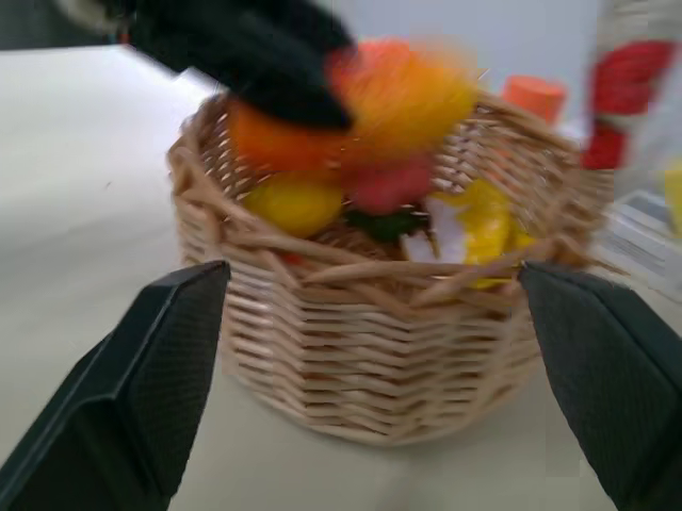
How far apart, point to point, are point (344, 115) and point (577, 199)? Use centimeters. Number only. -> 8.0
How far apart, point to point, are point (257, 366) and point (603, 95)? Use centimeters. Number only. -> 14.7
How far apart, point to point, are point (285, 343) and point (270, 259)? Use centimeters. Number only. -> 3.6
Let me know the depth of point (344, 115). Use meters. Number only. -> 0.145
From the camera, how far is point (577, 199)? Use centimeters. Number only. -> 13.1
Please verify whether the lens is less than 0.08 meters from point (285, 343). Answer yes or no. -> no
